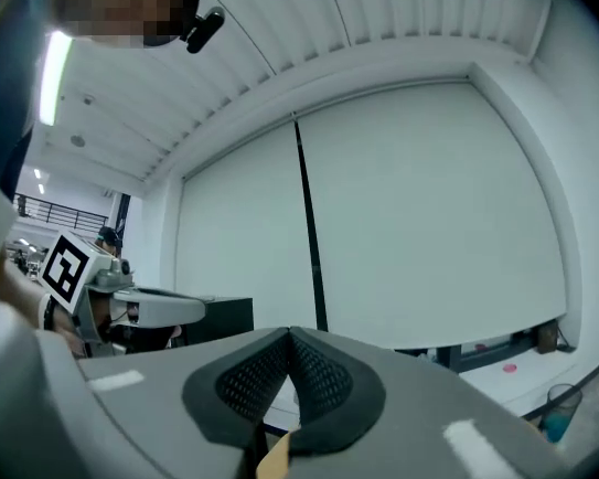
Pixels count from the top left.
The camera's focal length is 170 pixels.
Query: Which is closer to where the photo was taken from, the spot at pixel [343, 187] or the spot at pixel [243, 161]? Answer in JSON.
Result: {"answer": "spot at pixel [343, 187]"}
Query: How far from the spot at pixel [343, 187] is the spot at pixel [199, 215] in m? A rough figure will do. Answer in JSON.
Result: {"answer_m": 1.49}
Query: Say whether the spot at pixel [250, 138] is located less than 0.8 metres from the camera that shot this. Answer in JSON.
Result: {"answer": false}
Query: Is the spot at pixel [395, 151] or the spot at pixel [199, 215] the nearer one? Answer in JSON.
Result: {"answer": "spot at pixel [395, 151]"}
Query: What's the distance from my viewpoint to the spot at pixel [373, 132] in m? A rough figure will do. Answer in JSON.
Result: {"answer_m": 1.08}
Query: Please report the distance between the lens and the spot at pixel [377, 128]. Report lengths in m. A rough figure will do. Answer in JSON.
Result: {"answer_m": 1.07}
Query: How far does the spot at pixel [243, 161] sit from the spot at pixel [395, 151] in m? A rough figure will do. Answer in JSON.
Result: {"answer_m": 1.33}
